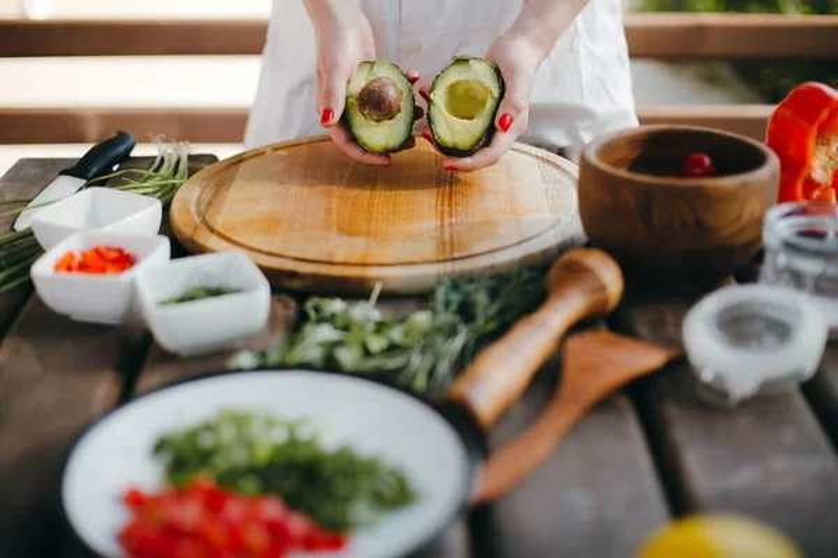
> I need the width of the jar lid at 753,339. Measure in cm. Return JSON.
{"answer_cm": 10.6}
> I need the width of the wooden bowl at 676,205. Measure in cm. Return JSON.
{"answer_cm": 15.2}
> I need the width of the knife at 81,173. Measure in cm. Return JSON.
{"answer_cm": 2.1}
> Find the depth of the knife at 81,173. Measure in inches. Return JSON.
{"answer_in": 59.8}
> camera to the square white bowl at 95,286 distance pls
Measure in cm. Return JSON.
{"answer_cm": 120.7}
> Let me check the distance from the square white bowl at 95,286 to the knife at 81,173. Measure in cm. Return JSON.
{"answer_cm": 34.2}
